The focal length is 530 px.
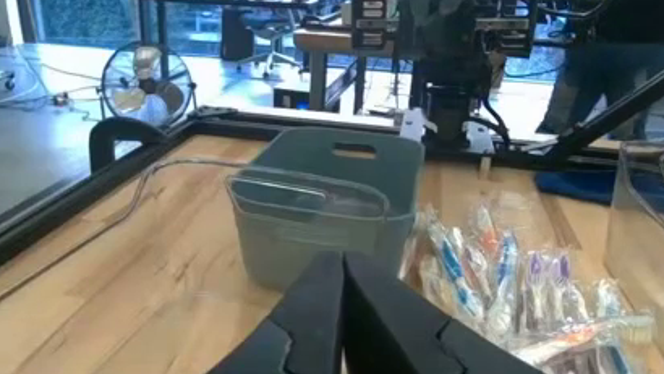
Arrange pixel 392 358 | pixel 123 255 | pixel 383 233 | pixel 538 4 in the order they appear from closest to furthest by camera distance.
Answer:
1. pixel 392 358
2. pixel 383 233
3. pixel 123 255
4. pixel 538 4

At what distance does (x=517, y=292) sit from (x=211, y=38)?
4.615 m

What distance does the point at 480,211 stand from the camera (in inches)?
22.49

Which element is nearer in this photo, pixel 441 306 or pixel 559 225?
pixel 441 306

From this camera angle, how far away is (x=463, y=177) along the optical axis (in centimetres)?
67.1

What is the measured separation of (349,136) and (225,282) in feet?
0.714

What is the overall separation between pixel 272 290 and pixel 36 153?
3154 millimetres

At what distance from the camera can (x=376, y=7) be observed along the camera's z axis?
0.565m

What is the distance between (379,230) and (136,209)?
0.289 m

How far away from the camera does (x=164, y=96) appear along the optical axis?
3443 millimetres

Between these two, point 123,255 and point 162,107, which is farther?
point 162,107

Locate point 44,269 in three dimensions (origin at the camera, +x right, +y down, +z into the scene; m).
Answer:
(-0.240, 0.069, 0.422)

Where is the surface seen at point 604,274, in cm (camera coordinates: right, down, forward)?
(23.9, 7.7, 47.4)

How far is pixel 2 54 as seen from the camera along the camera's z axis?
457.6 cm

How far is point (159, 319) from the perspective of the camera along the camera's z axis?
374 mm

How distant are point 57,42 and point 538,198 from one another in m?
5.304

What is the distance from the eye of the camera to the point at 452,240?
1.555 ft

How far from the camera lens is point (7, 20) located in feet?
15.281

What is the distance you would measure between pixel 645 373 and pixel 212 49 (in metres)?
4.688

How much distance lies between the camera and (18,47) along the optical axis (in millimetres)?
4727

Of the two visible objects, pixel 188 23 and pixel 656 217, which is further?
pixel 188 23

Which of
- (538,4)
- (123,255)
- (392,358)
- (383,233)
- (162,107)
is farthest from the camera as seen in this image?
(162,107)

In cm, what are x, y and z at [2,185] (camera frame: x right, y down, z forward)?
(-171.2, -0.8, 260.5)
